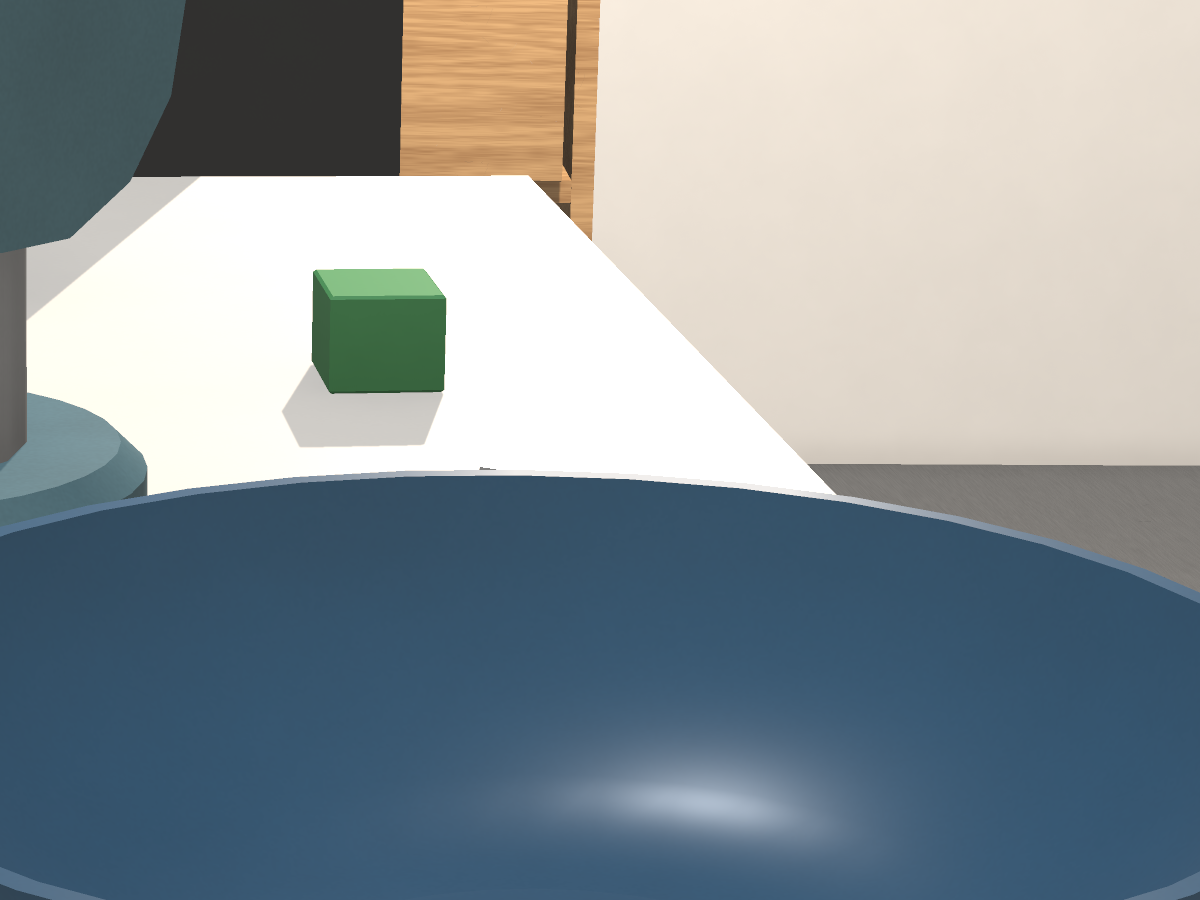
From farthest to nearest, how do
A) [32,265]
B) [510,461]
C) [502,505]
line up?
[32,265] → [510,461] → [502,505]

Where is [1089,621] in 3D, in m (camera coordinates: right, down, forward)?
(0.063, 0.022, 0.495)

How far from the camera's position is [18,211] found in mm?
540

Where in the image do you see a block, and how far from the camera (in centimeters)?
[378, 331], 75.3 centimeters

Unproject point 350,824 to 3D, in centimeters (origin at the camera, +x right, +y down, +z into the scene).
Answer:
(-3.2, 4.9, 49.9)

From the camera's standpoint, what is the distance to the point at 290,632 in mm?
515

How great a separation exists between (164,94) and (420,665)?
10.1 cm

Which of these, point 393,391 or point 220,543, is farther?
point 393,391

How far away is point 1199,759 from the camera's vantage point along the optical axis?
1.534 ft

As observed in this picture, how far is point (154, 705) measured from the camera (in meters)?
0.499

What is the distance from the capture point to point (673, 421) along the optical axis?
743 mm

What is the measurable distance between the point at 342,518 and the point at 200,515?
0.80 inches

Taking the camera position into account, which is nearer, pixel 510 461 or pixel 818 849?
pixel 818 849

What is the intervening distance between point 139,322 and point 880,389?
3.131 meters

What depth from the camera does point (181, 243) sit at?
2.917 ft

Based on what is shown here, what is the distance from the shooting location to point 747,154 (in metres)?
3.838

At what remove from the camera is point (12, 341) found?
0.563 m

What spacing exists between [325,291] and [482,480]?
0.235 m
